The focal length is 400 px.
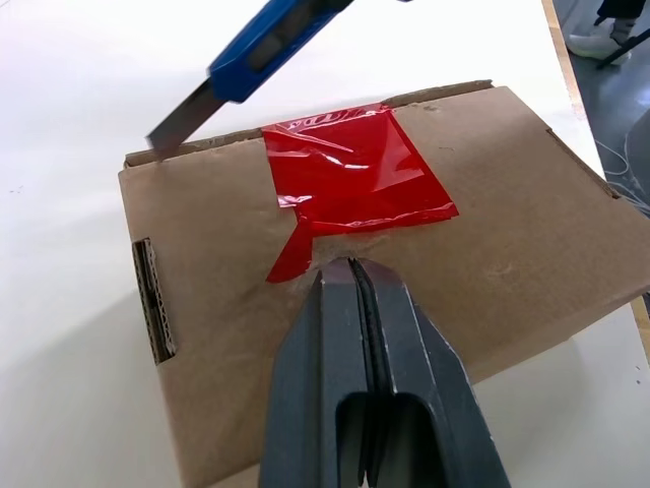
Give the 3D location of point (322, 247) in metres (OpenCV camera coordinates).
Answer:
(-0.001, 0.000, 0.111)

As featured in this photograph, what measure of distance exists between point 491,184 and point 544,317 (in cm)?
5.0

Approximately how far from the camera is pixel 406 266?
0.113 m

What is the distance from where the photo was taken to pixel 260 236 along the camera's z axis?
0.115 meters

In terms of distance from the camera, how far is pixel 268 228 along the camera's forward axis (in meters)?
0.116

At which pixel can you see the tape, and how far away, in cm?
(349, 183), 12.6 cm

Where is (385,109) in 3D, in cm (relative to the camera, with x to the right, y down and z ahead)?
(2.4, -5.3, 15.6)

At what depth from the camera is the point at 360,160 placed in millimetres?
134

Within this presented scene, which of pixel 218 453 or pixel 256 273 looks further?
pixel 256 273

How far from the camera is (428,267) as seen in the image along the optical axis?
114 mm

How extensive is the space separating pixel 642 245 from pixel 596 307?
30 mm

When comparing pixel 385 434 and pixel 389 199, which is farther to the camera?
pixel 389 199

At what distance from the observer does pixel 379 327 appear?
0.066 metres

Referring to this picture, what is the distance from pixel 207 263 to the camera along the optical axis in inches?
4.41

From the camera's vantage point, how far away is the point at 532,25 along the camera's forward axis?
0.353 metres

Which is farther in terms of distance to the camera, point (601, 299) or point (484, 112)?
point (484, 112)

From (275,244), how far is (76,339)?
111mm
